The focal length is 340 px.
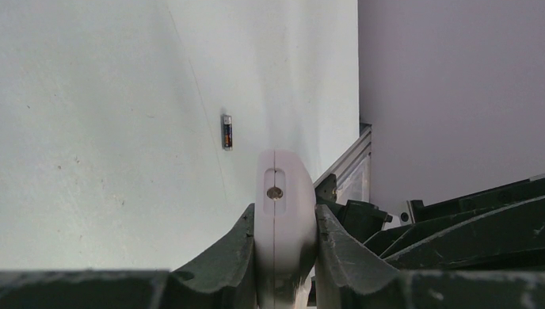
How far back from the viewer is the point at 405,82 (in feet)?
2.38

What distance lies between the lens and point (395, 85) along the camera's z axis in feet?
2.44

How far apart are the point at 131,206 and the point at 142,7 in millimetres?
182

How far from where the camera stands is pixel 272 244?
0.332ft

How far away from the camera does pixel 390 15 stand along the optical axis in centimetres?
68.3

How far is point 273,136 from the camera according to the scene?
507 mm

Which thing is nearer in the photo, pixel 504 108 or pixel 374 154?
pixel 504 108

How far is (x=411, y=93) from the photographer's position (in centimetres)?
73.0

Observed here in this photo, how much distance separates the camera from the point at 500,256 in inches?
5.53

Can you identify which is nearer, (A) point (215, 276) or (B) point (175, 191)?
(A) point (215, 276)

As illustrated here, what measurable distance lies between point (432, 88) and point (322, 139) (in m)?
0.28

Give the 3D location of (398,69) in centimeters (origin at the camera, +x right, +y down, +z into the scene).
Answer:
(27.1, -18.3, 72.4)

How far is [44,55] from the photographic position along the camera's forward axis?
25.6cm

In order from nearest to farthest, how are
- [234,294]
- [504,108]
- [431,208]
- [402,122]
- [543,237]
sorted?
1. [234,294]
2. [543,237]
3. [431,208]
4. [504,108]
5. [402,122]

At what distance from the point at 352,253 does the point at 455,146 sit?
746 mm

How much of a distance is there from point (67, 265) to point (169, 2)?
251 millimetres

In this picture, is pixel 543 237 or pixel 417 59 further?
pixel 417 59

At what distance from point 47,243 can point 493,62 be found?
2.370 feet

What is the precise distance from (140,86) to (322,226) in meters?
0.27

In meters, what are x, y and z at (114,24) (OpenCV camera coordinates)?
(-0.130, -0.107, 0.293)

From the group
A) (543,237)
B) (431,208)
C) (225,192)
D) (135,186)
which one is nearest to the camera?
(543,237)

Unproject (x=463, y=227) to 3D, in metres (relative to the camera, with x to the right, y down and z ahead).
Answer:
(0.088, 0.034, 0.150)

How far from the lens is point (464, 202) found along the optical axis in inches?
7.11
